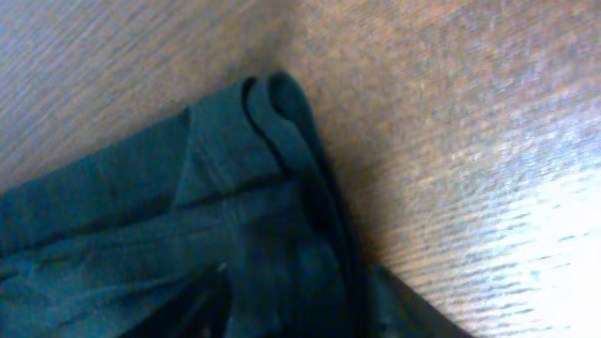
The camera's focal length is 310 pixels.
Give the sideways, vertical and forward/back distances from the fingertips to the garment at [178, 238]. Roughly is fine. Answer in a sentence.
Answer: It needs 4 cm left, 0 cm up and 2 cm forward.
